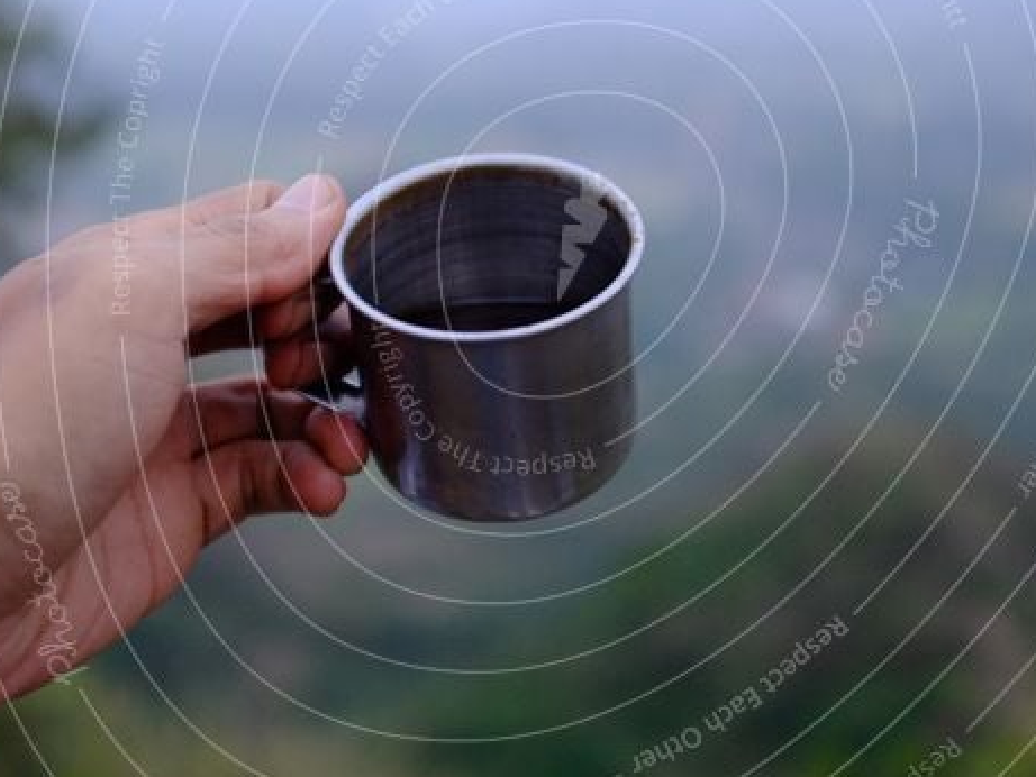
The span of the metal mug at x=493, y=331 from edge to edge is three inches.
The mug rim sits seventeen inches from the camera.
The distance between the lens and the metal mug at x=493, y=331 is seventeen inches.
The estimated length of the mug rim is three inches.
